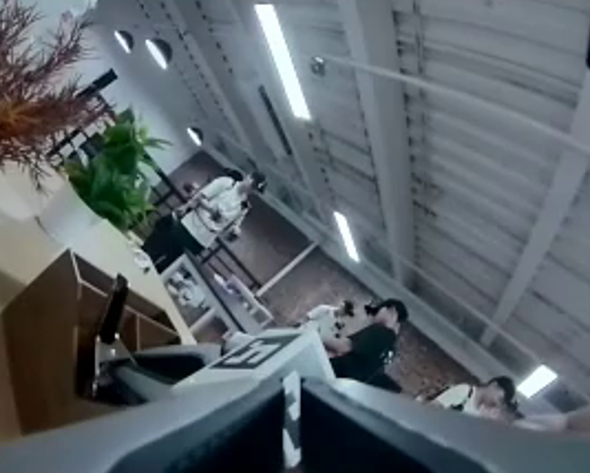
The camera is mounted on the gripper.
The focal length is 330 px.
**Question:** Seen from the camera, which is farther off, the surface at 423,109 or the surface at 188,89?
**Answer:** surface at 188,89

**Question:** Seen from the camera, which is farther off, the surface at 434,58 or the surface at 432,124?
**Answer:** surface at 432,124

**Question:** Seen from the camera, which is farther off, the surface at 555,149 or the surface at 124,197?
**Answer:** surface at 555,149

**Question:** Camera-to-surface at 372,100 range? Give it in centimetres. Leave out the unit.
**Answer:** 252

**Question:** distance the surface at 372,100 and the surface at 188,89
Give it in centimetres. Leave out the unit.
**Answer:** 332

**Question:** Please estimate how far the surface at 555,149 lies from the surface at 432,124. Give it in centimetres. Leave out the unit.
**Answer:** 107

